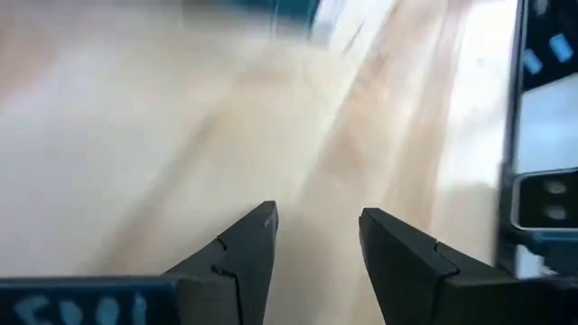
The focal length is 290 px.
1. Guess how far point (128, 209) is from the lens.
Around 8.8 cm
2. what depth is point (159, 186) at
Around 9.4 cm
3. How far apart, point to point, are point (526, 230) and point (269, 295)?
Around 16.4 cm
4. Which of point (526, 230) and point (85, 53) is the camera farther from?
Point (526, 230)
5. Compare the depth of point (38, 135) and point (269, 295); which is closer to the camera?
Point (38, 135)
6. What's the z-distance of point (172, 139) from the camera?
Around 9.9 cm
7. How far are point (38, 135) and point (159, 186) from each other?
Around 3.5 cm
